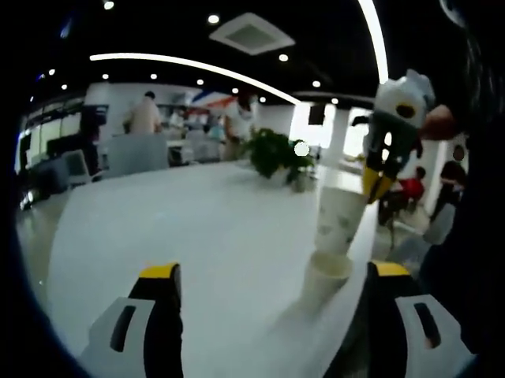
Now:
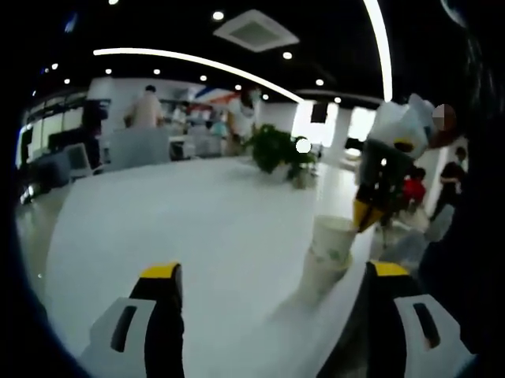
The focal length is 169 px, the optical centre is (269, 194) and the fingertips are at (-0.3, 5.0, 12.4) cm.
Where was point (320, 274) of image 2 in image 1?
[321, 281]
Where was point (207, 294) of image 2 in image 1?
[207, 299]
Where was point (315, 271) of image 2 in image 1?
[315, 280]
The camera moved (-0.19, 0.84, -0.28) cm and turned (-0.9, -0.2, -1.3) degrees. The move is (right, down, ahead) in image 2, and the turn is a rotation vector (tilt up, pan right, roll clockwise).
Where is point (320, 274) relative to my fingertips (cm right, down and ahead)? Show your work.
Same point in image 1: (321, 281)
Lens distortion: too large to triangulate
Depth ~ 21.5 cm
Right of the camera ~ 7.2 cm
Down from the camera ~ 11.6 cm
Offset = (right, down, depth) - fingertips = (7.2, 11.6, 21.5) - (-0.3, 5.0, 12.4) = (7.5, 6.6, 9.1) cm
Between the fingers? no
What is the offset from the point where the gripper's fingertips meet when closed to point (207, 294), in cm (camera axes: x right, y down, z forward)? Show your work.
Same point in image 1: (207, 299)
Lens distortion: too large to triangulate
Depth ~ 23.7 cm
Right of the camera ~ -10.8 cm
Down from the camera ~ 17.4 cm
Offset = (right, down, depth) - fingertips = (-10.8, 17.4, 23.7) - (-0.3, 5.0, 12.4) = (-10.5, 12.4, 11.3) cm
Between the fingers? no
